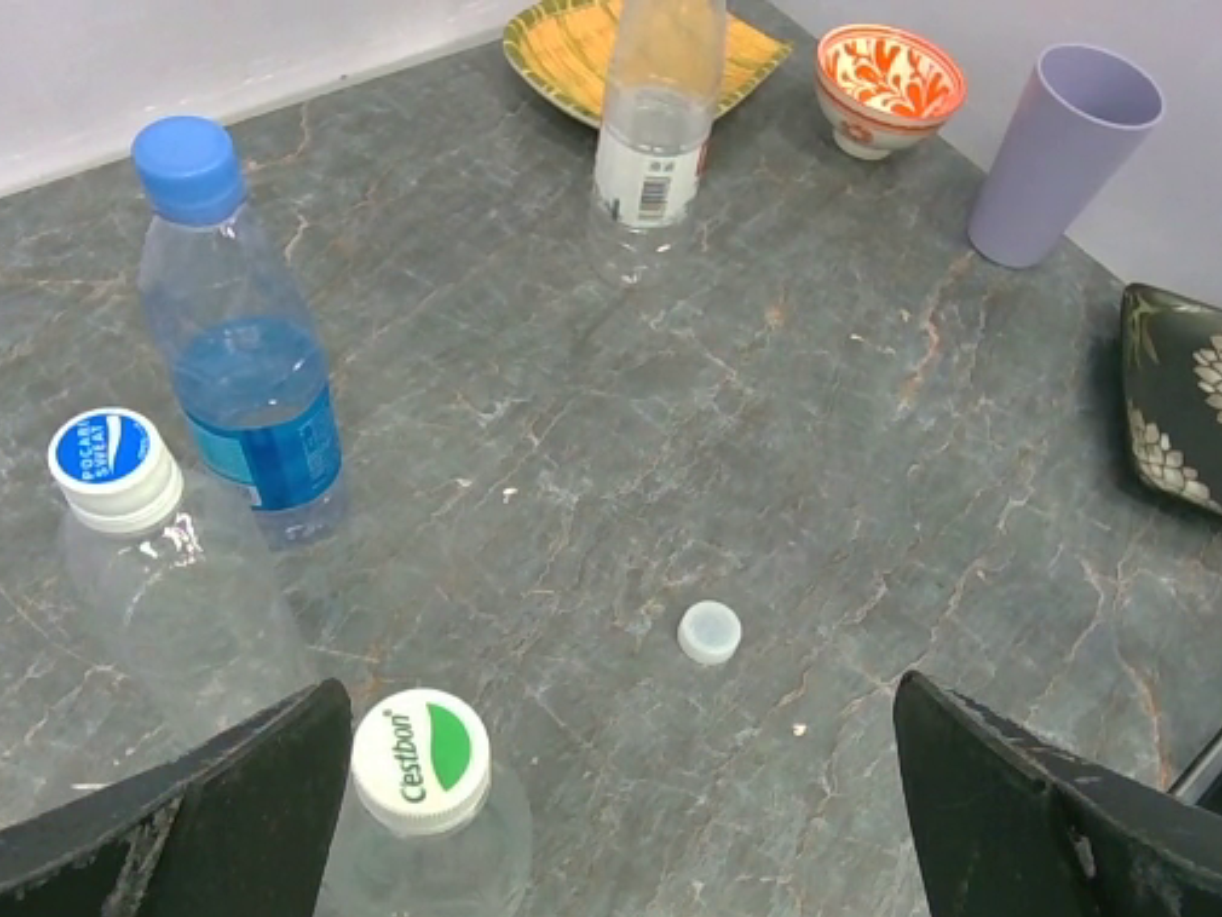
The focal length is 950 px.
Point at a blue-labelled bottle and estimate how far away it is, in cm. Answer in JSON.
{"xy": [228, 320], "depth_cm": 35.3}
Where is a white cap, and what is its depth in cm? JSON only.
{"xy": [422, 748], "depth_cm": 21.8}
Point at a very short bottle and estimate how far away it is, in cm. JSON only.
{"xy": [170, 567], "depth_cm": 29.6}
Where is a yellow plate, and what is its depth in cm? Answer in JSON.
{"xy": [557, 42], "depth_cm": 71.2}
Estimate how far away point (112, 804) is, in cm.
9.5
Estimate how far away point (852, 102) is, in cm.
67.7
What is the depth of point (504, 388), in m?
0.565
